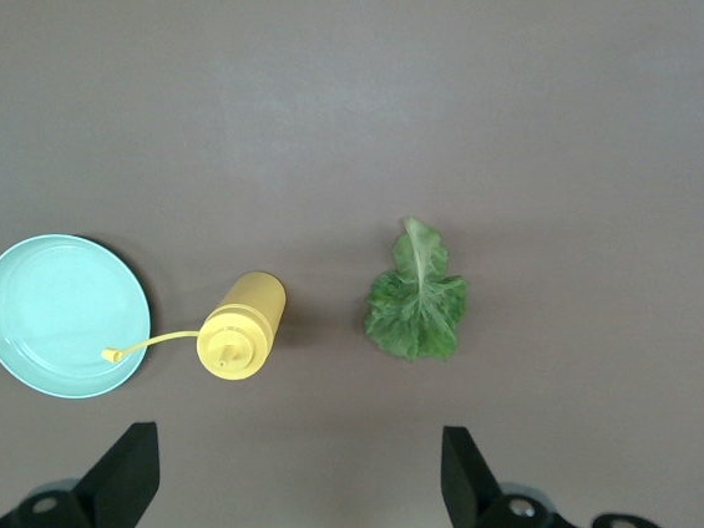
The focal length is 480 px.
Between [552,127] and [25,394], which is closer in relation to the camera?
[552,127]

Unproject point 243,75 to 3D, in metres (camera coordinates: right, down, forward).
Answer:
(-0.119, -0.206, 0.520)

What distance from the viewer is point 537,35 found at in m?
0.517

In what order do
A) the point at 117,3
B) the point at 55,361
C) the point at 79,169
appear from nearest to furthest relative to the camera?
1. the point at 117,3
2. the point at 79,169
3. the point at 55,361

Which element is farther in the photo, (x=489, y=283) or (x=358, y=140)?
(x=489, y=283)

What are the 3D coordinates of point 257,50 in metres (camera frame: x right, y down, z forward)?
(-0.103, -0.231, 0.515)

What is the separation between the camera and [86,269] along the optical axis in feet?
1.816

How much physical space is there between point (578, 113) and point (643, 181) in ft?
0.357

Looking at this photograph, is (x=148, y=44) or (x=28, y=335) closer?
(x=148, y=44)

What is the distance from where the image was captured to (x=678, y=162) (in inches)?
21.57

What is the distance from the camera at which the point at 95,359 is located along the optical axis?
57.7cm

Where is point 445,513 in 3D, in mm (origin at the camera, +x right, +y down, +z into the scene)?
(122, 328, 636)

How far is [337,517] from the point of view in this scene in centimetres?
63.4

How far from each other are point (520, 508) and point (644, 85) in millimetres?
568

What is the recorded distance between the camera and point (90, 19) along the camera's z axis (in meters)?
0.506

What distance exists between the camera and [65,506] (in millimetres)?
103

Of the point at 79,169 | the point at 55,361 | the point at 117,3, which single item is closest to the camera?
the point at 117,3

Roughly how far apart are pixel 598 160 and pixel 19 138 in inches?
25.79

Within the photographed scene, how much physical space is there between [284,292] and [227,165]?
0.161 meters

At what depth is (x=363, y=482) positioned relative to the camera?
0.624m

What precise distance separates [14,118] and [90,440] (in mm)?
401

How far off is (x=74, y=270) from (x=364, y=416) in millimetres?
392

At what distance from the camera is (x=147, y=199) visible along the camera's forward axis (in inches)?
21.50
